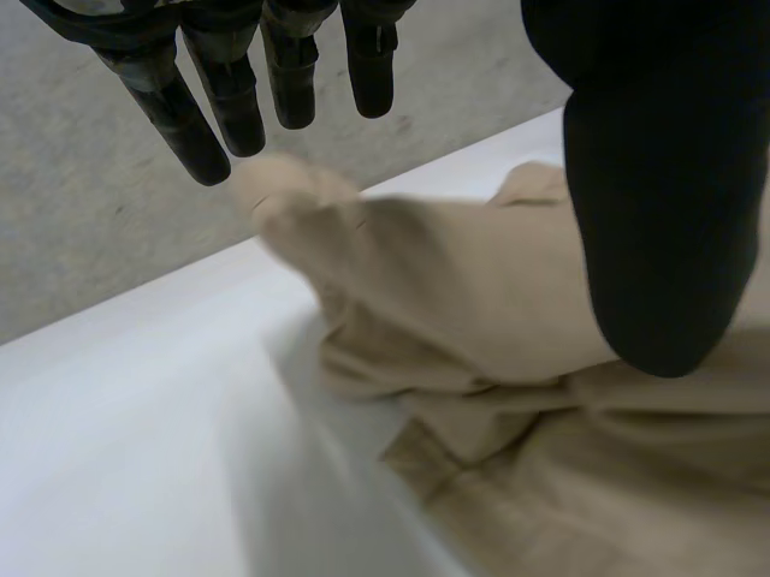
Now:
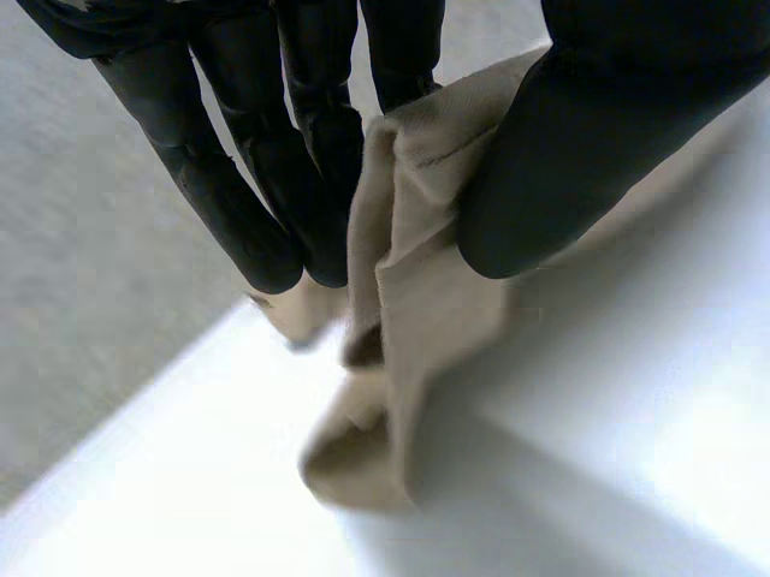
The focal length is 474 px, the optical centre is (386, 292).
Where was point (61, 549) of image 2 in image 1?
out of view
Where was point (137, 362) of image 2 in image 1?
[97, 280]
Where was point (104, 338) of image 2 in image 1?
[73, 248]
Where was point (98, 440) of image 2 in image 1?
[37, 339]
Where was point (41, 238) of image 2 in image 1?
[42, 138]
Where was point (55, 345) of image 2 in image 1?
[25, 240]
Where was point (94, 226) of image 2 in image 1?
[96, 143]
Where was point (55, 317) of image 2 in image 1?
[33, 215]
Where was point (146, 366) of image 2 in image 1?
[104, 285]
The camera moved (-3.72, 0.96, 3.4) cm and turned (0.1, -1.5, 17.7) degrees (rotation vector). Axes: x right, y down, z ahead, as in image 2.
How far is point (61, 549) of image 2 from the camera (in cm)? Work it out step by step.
Same point in image 1: out of view, so can't triangulate
Depth ~ 44.8 cm
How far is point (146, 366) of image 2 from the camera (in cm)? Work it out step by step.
Same point in image 1: (104, 285)
Lens distortion: small
With the camera's turn undone = (104, 285) rotated by (-0.1, 1.5, -17.7) degrees = (131, 369)
Shift in x = 131 - 146 = -15 px
Pixels from centre = 131 - 386 = -255 px
Depth = (focal length * move right - pixels from centre * move ahead) / shift = (474 * (-3.72) - (-255) * 3.4) / (-15) = (-1763.28 - (-867)) / (-15) = -896.28 / (-15) = 59.8 cm
